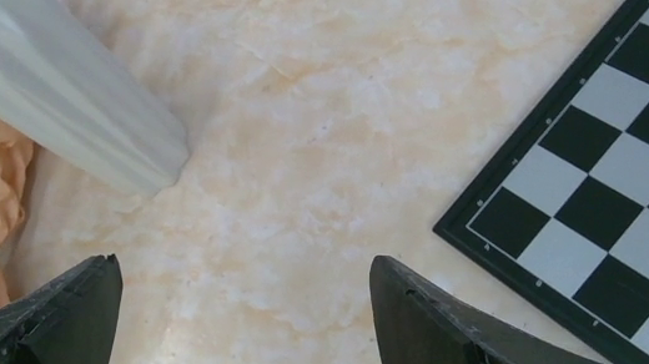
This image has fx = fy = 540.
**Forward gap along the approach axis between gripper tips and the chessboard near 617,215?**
12 cm

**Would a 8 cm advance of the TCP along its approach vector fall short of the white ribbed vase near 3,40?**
Yes

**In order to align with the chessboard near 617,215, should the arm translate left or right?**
Right

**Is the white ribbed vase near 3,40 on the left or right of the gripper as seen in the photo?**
Left

